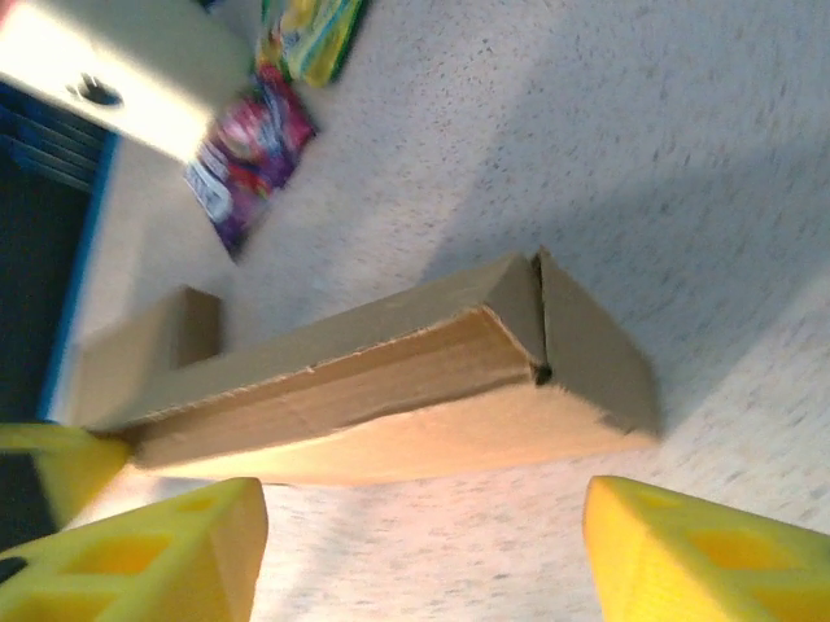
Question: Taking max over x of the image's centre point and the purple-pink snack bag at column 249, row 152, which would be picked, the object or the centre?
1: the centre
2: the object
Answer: 1

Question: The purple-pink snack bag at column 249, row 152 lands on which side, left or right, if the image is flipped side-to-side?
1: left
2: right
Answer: 2

